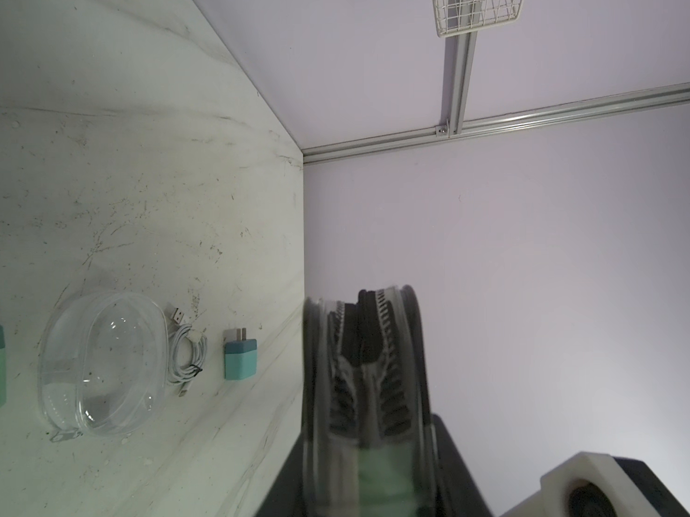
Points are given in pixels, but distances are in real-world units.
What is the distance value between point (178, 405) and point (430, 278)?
54.4cm

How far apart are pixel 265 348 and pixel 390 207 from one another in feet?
1.422

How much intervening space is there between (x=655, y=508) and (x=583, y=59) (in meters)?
0.737

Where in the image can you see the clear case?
(101,361)

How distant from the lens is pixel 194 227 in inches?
16.14

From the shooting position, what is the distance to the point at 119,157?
32.2cm

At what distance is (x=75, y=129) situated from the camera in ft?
0.936

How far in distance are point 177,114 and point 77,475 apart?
1.135 ft

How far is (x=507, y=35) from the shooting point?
52.0 centimetres

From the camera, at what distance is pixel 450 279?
2.365 feet

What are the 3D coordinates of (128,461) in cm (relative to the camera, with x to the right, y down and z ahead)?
(-18.9, 16.9, 30.3)

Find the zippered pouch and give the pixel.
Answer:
[368,366]

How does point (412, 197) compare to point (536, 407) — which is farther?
point (412, 197)

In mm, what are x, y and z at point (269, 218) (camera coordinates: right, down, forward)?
(-137, -70, 609)

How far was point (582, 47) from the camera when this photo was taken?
0.540 metres

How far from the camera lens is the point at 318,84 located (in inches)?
25.06

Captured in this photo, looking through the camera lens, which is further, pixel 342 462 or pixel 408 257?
pixel 408 257

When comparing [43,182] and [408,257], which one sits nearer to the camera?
[43,182]

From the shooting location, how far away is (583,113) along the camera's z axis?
682mm
